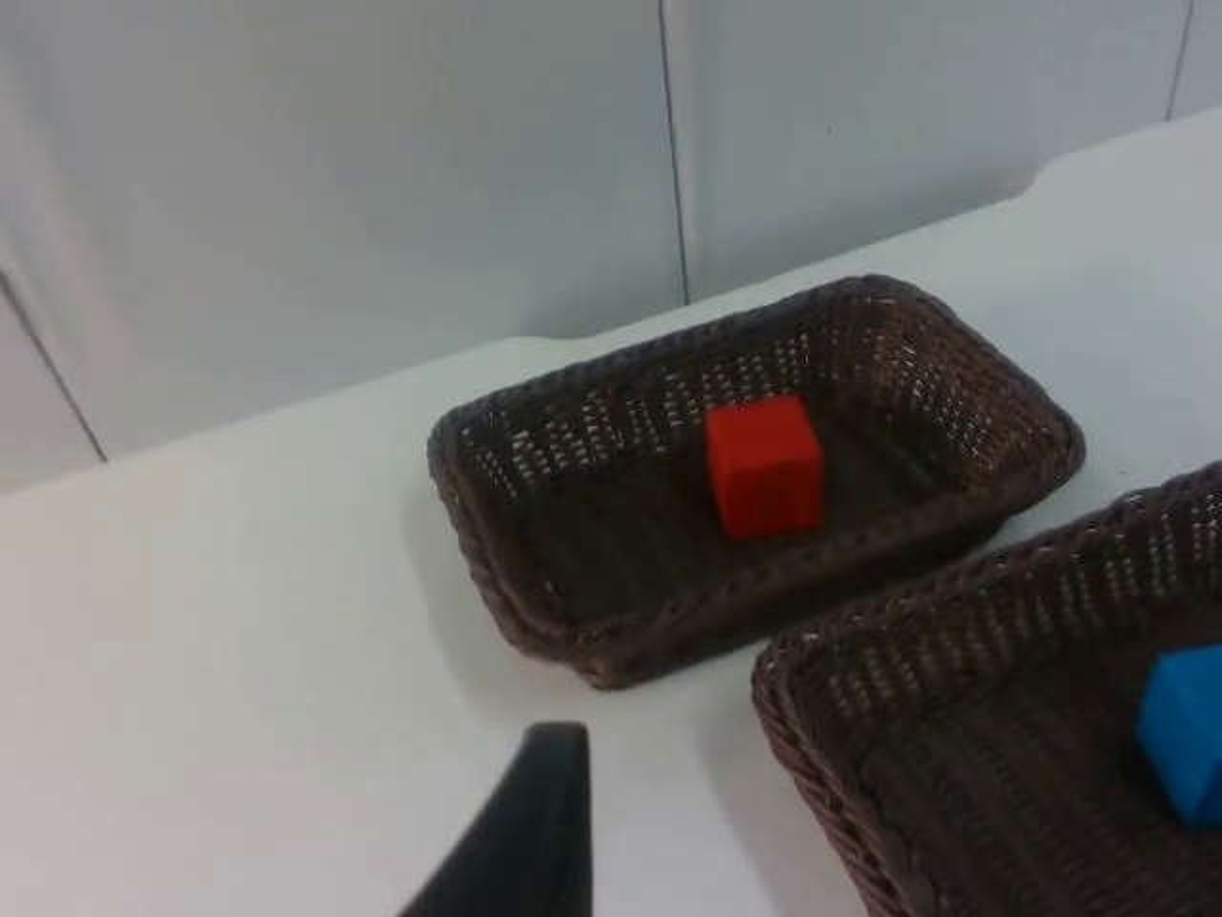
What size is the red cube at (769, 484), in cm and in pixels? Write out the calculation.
True size ≈ 6.8 cm
Opposite edges: (756, 402), (777, 534)
Size in pixels = sqrt((777 - 756)^2 + (534 - 402)^2) = 134 px
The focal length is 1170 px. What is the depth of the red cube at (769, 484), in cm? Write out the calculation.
Depth = focal length * true size / size in pixels = 1170 * 6.8 / 134 = 59.4 cm
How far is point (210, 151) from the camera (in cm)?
64.1
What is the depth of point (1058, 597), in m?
0.53
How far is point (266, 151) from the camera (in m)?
0.65
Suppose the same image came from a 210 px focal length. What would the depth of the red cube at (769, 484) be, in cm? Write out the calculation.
Depth = focal length * true size / size in pixels = 210 * 6.8 / 134 = 10.7 cm
